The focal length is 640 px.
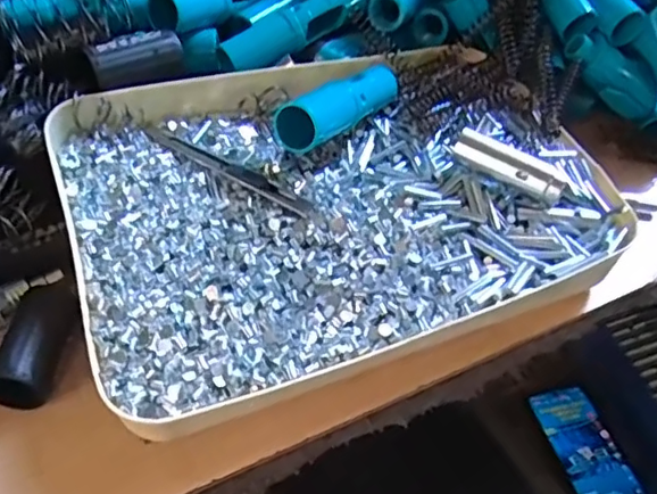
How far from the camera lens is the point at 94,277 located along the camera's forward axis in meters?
0.333

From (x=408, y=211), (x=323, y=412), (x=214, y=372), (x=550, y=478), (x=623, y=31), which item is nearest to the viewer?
(x=214, y=372)

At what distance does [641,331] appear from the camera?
659 mm

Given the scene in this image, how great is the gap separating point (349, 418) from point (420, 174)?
158mm

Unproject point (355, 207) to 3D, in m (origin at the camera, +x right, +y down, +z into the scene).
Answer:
(0.016, -0.024, 0.385)

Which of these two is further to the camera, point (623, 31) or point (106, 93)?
point (623, 31)

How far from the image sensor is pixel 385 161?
0.441m

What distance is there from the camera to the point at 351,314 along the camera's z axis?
0.338 metres

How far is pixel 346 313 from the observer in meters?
0.338

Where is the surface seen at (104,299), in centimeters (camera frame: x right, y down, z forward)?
(-11.3, 2.7, 32.2)

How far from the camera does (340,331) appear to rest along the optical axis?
33.1 centimetres

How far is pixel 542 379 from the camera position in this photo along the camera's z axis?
75.3cm

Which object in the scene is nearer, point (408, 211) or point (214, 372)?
point (214, 372)

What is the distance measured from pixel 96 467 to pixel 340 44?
0.331 m

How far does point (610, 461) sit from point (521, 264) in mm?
415

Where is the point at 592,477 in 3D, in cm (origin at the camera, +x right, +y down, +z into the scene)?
(26.9, 23.5, 65.4)

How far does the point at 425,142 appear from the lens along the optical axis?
1.450ft

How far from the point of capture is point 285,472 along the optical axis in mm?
339

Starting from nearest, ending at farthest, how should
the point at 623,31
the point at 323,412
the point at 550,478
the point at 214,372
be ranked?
the point at 214,372 < the point at 323,412 < the point at 623,31 < the point at 550,478

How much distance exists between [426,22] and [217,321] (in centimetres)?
31.2

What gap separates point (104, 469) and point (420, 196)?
0.761 feet

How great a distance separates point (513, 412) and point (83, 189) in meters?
0.519

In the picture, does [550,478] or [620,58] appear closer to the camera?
[620,58]
